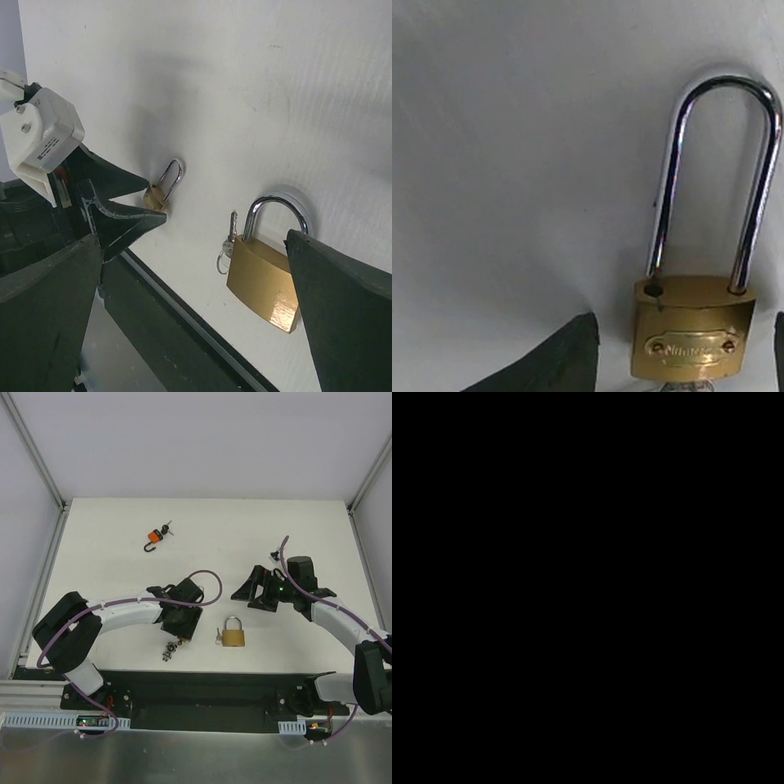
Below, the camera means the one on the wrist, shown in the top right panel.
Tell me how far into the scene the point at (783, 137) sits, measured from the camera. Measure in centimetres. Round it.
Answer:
I'd estimate 12 cm.
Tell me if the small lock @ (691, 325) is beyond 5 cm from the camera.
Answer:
yep
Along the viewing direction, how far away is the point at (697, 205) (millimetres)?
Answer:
128 mm, roughly.
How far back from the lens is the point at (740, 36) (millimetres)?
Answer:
The point at (740, 36) sits about 111 mm away.
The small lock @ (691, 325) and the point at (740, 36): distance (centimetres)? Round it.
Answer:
Close to 7 cm.
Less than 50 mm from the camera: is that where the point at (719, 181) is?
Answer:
nope
